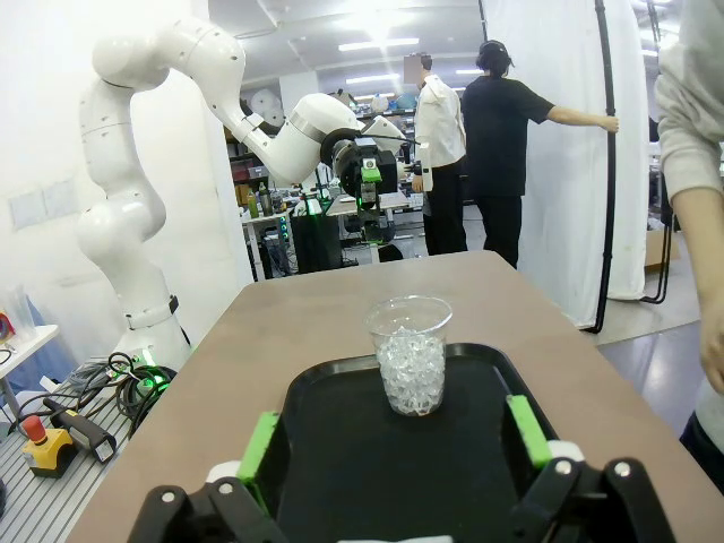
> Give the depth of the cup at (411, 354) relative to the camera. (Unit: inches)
Approx. 14.7 inches
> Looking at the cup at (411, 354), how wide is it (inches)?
Approx. 2.6 inches
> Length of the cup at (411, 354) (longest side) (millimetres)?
Approx. 122 millimetres
